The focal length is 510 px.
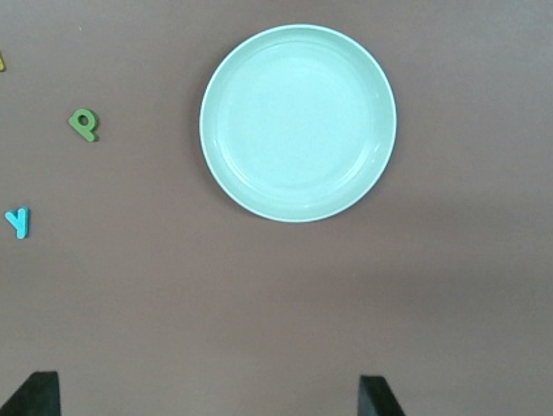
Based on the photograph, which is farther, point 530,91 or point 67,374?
point 67,374

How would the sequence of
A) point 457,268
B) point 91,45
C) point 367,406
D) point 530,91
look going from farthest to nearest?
point 457,268
point 530,91
point 91,45
point 367,406

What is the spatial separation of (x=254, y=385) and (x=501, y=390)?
302mm

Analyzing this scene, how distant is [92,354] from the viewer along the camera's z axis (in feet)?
1.94

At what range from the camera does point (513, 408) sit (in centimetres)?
64.3

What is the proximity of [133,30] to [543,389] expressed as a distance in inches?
24.87

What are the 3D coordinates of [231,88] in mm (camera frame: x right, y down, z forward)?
(-47, -121, 513)

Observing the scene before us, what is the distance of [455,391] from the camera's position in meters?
0.63

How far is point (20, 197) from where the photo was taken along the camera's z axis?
1.763 feet

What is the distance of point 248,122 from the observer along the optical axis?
0.53 meters

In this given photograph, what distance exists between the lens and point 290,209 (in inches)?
21.46

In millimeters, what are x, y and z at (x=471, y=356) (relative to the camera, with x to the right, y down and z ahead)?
(232, 177, 621)

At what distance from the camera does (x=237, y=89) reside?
516 mm

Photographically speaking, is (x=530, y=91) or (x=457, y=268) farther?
(x=457, y=268)

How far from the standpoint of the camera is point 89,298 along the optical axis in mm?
573

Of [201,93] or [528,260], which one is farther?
[528,260]

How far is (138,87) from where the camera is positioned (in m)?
0.52

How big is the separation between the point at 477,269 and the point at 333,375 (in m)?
0.21

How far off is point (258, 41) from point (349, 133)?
133 millimetres

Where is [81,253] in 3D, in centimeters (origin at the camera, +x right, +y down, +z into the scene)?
(-22.0, 5.2, 55.9)

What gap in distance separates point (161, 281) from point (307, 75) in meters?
0.28

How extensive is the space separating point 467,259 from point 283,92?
0.28 meters

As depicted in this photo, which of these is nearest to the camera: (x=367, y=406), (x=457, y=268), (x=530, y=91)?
(x=367, y=406)
